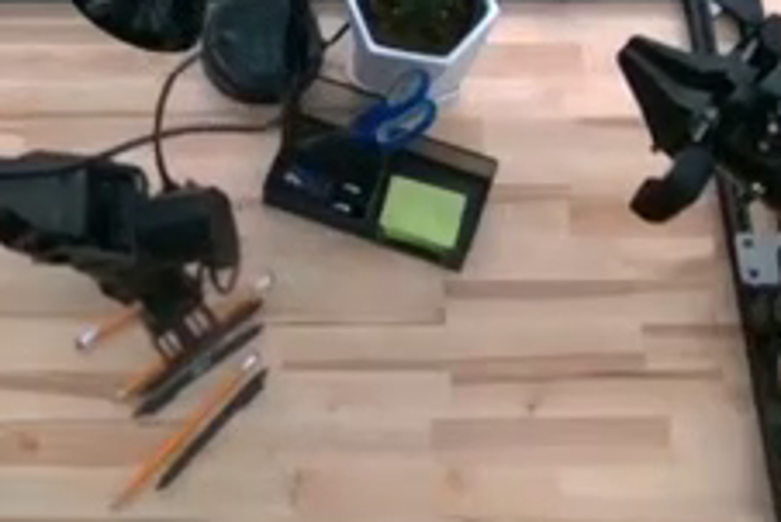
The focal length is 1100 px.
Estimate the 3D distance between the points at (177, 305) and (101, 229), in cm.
13.1
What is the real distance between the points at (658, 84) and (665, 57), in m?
0.027
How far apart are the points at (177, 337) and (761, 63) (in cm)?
50.0
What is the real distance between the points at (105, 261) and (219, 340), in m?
0.154
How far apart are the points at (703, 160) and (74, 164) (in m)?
0.437
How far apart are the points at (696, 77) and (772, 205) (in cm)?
10.4
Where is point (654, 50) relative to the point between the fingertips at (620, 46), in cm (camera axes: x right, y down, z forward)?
2.3, 0.3, -0.7
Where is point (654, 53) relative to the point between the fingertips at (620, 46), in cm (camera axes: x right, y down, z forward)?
2.3, 0.6, -0.6
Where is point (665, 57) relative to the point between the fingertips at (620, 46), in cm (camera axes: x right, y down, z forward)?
3.0, 0.8, -0.9
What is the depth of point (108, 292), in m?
0.896
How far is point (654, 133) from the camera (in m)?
0.804
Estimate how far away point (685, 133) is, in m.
0.767
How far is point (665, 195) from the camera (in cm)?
74.1
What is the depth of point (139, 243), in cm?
82.7
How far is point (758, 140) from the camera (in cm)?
72.5
